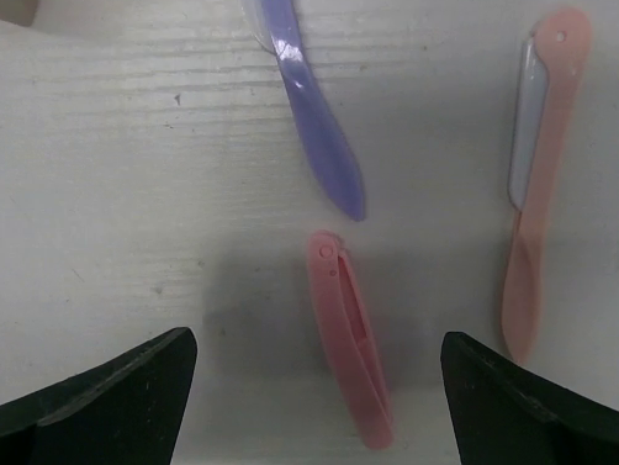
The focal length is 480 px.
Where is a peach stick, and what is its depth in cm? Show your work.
Location: (538, 191)
Edge pixels: (502, 334), (564, 7)
Span in the image = √((564 − 502)² + (334 − 7)²) = 333 px
True span ≈ 9.7 cm
Distance = focal length × true span ÷ span in the image = 480 × 9.7 ÷ 333 = 14.0 cm
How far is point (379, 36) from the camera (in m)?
0.13
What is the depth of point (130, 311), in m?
0.16
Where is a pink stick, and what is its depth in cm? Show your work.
Location: (352, 347)
Edge pixels: (323, 348), (371, 334)
Span in the image = √((371 − 323)² + (348 − 334)²) = 50 px
True span ≈ 1.7 cm
Distance = focal length × true span ÷ span in the image = 480 × 1.7 ÷ 50 = 16.3 cm
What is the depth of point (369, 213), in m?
0.15
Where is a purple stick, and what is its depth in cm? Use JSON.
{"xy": [315, 116], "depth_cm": 13.6}
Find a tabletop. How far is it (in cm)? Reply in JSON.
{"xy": [94, 167], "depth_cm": 14.3}
